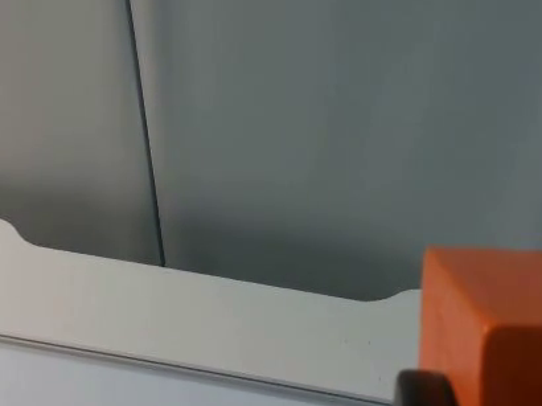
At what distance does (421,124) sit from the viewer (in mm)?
674

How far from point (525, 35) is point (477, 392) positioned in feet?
1.82

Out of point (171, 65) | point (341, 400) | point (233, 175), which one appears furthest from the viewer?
point (233, 175)

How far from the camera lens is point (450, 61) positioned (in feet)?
2.06

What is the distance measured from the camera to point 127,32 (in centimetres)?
69.2

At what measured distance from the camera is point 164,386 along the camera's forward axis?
2.175 ft

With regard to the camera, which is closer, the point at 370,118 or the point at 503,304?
the point at 503,304

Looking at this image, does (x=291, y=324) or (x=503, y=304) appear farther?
(x=291, y=324)

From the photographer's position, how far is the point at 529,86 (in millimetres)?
626

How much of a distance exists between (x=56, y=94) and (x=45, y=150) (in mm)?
74

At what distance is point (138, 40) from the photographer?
0.69 metres

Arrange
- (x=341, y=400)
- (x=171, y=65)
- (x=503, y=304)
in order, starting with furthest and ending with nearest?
(x=171, y=65), (x=341, y=400), (x=503, y=304)

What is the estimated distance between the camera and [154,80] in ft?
2.35

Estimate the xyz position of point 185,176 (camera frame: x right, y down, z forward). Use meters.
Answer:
(-0.082, -0.026, 0.782)

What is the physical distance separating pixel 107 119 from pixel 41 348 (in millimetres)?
216

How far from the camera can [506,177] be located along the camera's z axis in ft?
2.25

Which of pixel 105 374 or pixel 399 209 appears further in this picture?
pixel 399 209

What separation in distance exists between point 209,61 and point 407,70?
16.8cm

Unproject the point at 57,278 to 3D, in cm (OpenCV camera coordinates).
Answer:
(-19.9, 7.1, 76.6)

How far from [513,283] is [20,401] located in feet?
1.99

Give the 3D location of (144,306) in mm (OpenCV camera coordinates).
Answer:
(-115, 94, 740)

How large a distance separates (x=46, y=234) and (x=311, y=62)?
38.8 centimetres

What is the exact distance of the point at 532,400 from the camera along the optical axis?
89mm
